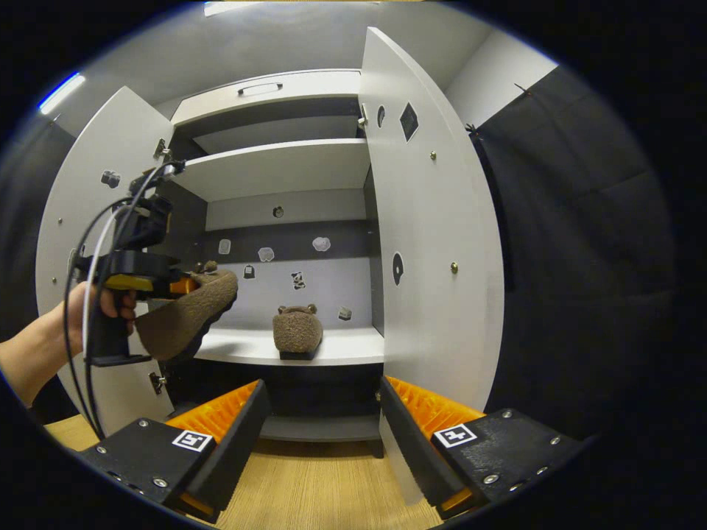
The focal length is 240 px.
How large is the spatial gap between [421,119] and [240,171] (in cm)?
49.8

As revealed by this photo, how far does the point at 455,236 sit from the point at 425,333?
0.108 m

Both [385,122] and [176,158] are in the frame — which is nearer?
[385,122]

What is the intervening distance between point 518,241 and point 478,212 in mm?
879

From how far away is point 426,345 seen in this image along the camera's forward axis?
0.670ft

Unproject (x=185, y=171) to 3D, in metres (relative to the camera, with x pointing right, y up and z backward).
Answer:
(-0.408, 0.277, -0.434)

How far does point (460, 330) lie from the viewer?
0.147m

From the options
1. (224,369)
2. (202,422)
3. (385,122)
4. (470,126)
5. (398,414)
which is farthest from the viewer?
(470,126)

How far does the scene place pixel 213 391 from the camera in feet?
1.505

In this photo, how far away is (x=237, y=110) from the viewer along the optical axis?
42.6cm

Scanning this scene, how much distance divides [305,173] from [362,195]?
199 mm

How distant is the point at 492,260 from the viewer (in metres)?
0.121

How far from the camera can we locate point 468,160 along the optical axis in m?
0.127

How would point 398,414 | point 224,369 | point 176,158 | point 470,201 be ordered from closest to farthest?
point 398,414, point 470,201, point 176,158, point 224,369

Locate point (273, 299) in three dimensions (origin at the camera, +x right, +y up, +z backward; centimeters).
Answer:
(-22.6, -11.1, -63.7)

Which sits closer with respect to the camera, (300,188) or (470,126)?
(300,188)

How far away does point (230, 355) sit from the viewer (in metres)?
0.360

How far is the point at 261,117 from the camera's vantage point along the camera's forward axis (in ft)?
1.580

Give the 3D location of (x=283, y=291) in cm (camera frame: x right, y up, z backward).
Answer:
(-19.6, -8.7, -64.2)

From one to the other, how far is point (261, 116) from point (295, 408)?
852 millimetres

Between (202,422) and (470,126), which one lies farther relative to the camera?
(470,126)

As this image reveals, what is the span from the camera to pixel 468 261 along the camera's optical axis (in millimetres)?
141

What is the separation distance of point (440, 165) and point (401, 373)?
26.7 cm
